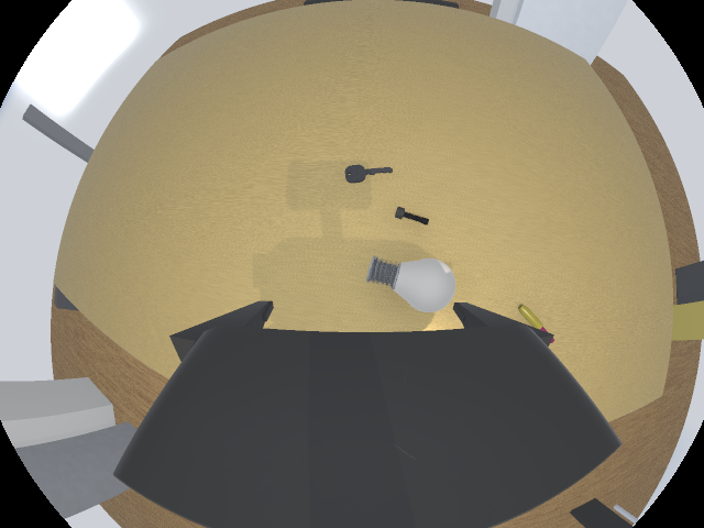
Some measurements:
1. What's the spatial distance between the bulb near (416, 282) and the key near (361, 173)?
14.5 cm.
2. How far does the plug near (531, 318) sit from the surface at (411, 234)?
16.3 cm.
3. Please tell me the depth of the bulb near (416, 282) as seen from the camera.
19.1 cm.
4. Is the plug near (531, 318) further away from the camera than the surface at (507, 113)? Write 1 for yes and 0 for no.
0
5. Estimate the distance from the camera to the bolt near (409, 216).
23.9 cm.
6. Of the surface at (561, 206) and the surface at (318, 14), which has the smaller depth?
The surface at (561, 206).
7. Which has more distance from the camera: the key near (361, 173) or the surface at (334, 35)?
The surface at (334, 35).
